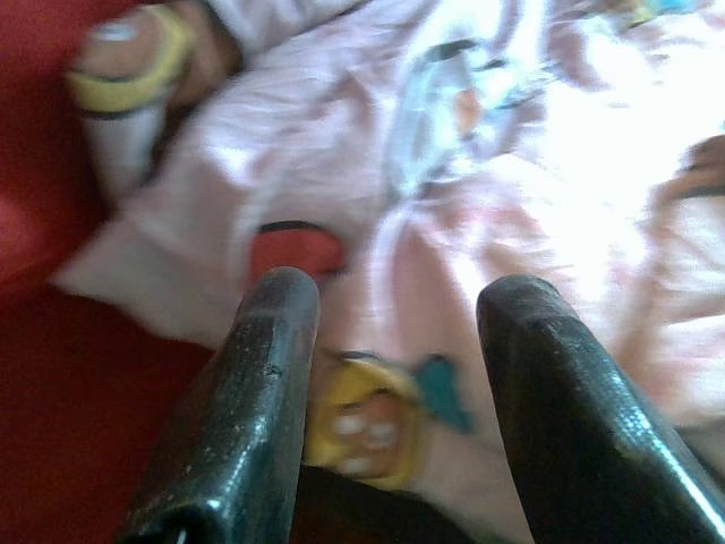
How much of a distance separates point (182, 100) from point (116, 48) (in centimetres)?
3.6

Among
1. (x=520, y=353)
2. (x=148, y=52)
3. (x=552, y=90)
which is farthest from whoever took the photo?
(x=552, y=90)

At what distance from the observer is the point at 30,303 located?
239 millimetres

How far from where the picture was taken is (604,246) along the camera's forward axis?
0.26m

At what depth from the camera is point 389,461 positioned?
0.26 m

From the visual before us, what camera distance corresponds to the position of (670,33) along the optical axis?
45.8cm

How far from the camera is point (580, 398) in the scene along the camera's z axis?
60 mm

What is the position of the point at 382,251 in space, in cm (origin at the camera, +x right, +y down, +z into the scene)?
(1.0, -1.1, 25.9)

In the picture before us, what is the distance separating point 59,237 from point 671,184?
1.171 ft

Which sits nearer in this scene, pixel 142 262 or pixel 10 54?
pixel 10 54

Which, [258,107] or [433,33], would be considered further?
[433,33]

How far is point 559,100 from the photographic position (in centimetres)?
35.0

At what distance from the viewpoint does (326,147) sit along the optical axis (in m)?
0.25

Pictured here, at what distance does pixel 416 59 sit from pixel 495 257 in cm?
13.4

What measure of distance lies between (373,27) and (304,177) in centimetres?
12.0

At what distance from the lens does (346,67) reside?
26.6 cm

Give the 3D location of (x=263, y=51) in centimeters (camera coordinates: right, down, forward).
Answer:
(-5.8, -12.4, 25.7)

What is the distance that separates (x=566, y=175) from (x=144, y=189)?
0.823ft

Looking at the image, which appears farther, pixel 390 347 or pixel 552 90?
pixel 552 90

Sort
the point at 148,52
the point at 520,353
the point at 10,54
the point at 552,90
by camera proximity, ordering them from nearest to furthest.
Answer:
1. the point at 520,353
2. the point at 10,54
3. the point at 148,52
4. the point at 552,90

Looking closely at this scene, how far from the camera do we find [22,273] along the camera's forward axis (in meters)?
0.23

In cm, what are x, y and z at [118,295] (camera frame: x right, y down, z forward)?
(-13.7, 1.4, 25.1)

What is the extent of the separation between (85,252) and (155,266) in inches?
1.42
